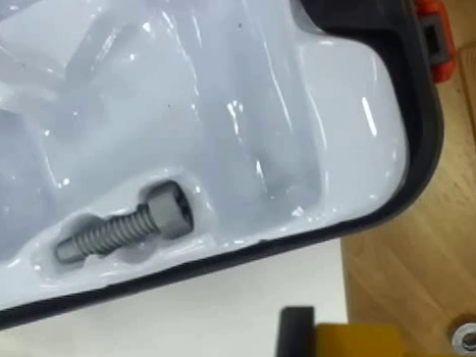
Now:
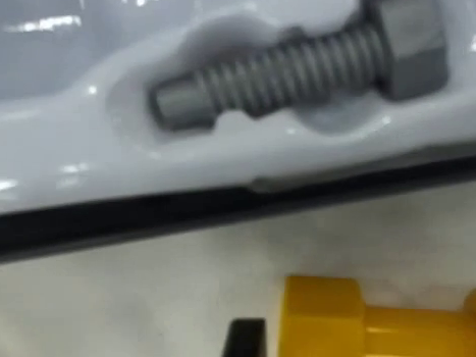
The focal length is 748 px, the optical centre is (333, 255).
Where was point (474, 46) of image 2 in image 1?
[206, 207]
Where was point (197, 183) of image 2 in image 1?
[81, 289]
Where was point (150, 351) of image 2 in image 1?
[108, 353]
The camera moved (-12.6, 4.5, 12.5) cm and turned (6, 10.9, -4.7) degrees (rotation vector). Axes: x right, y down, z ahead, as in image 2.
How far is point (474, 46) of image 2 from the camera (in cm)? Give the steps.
Same point in image 1: (206, 207)
Lens distortion: small
With the camera's turn undone = (206, 207) rotated by (-6, -10.9, 4.7) degrees = (55, 268)
Disparity in x = 55 - 474 = -419 px
Pixels from centre = 55 - 333 = -278 px
Depth = (focal length · move right - pixels from centre · move ahead) / disparity = (748 · (-12.6) - (-278) · 12.5) / (-419) = (-9424.8 - (-3475)) / (-419) = -5949.8 / (-419) = 14.2 cm
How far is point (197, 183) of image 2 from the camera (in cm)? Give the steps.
Same point in image 1: (81, 289)
Lens distortion: small
With the camera's turn undone = (81, 289) rotated by (-6, -10.9, 4.7) degrees = (-99, 346)
Disparity in x = -99 - 197 = -296 px
Pixels from centre = -99 - 333 = -432 px
Depth = (focal length · move right - pixels from centre · move ahead) / disparity = (748 · (-12.6) - (-432) · 12.5) / (-296) = (-9424.8 - (-5400)) / (-296) = -4024.8 / (-296) = 13.6 cm
